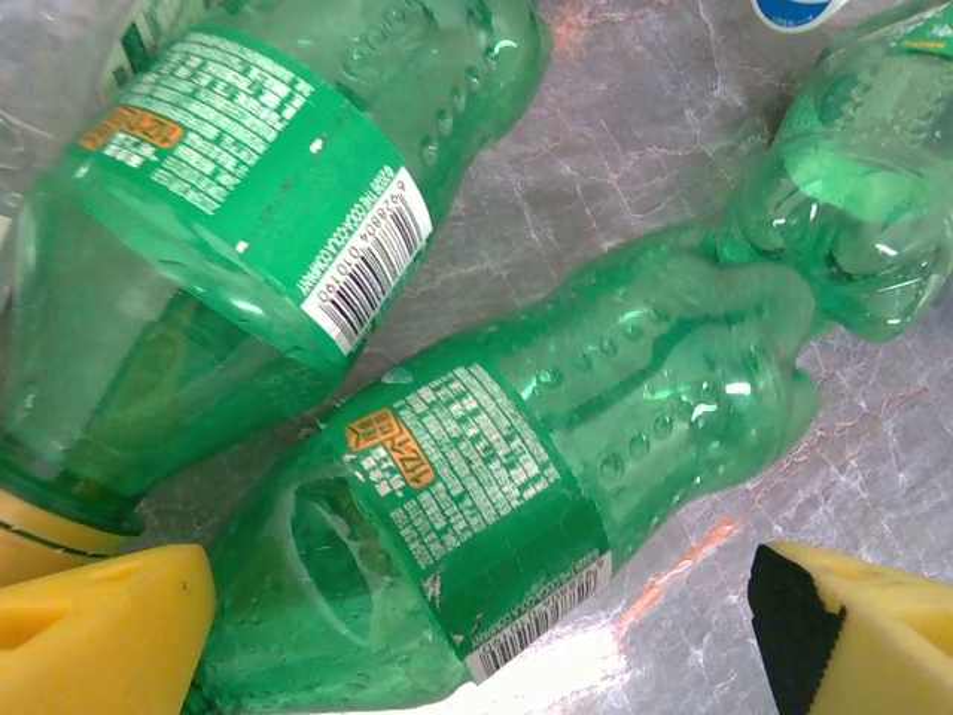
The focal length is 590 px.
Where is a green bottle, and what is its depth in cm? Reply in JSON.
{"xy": [465, 499], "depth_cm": 9.1}
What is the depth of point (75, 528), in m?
0.088
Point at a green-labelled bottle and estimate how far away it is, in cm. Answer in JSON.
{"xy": [219, 242], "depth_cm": 8.4}
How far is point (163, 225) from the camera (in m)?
0.083
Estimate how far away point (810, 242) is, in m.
0.154
